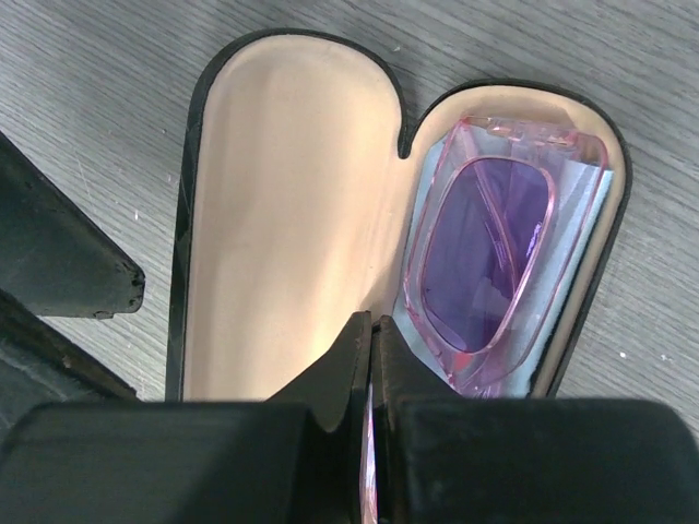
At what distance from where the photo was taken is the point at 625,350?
144 mm

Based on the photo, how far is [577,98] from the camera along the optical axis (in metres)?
0.128

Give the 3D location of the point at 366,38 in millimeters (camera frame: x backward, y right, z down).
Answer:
(-144, 5, -68)

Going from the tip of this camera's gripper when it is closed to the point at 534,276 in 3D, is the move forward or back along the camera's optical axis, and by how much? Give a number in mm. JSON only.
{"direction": "back", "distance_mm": 29}

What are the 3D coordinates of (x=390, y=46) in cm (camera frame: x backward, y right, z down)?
(-14.2, 1.3, -6.5)

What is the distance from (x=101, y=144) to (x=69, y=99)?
20 millimetres

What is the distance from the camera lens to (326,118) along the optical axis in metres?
0.143

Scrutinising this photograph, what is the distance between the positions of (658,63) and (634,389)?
0.098m

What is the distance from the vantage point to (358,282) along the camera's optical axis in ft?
0.487

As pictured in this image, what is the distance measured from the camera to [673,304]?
0.136 meters

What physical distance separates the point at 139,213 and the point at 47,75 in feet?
0.197

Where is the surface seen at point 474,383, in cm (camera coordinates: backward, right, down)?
(-12.7, 3.5, 3.4)

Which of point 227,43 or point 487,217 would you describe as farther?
point 227,43

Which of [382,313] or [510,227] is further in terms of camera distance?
[382,313]

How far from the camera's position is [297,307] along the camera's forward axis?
15.4 centimetres

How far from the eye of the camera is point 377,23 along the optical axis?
141 millimetres

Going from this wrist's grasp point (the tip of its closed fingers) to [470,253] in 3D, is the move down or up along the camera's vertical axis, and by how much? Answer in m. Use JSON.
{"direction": "up", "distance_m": 0.022}

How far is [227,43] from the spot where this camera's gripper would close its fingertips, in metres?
0.103

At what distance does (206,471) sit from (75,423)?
11 millimetres

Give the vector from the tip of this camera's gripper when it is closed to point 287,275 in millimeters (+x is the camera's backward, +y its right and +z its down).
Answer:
(-3, -26, -16)

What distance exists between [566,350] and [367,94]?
9.8 cm

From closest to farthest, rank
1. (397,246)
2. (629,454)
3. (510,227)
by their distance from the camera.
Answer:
(629,454)
(510,227)
(397,246)

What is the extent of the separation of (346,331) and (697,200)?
0.105 meters

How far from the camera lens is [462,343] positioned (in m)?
0.128

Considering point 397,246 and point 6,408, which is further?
point 397,246

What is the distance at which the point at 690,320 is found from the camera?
0.444 feet

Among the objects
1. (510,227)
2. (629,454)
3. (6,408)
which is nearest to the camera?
(629,454)
